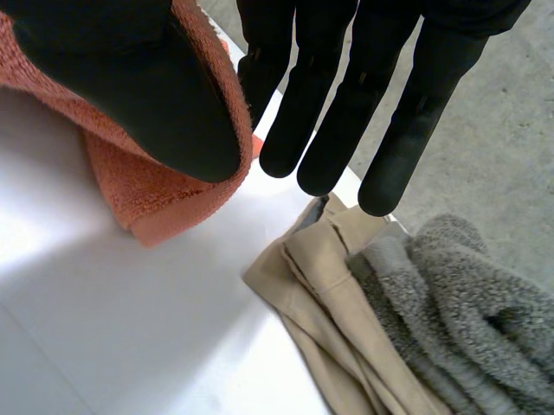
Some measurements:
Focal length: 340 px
[INFO] closer to camera (the beige cloth near <329, 286> vs the grey towel near <459, 295>): The grey towel.
[INFO] camera range to the spot at pixel <230, 224>: 25.5 cm.
[INFO] true distance the spot at pixel <79, 187> to the spot at pixel <338, 289>: 15.5 cm.
[INFO] the spot at pixel <120, 192> depth from viewpoint: 17.0 cm.
[INFO] nearer of the spot at pixel <79, 187> and the spot at pixel <483, 116>: The spot at pixel <79, 187>.
[INFO] the spot at pixel <531, 291>-the spot at pixel <338, 289> closer to camera: The spot at pixel <531, 291>.
[INFO] camera depth of the spot at pixel <529, 337>: 14.9 cm.
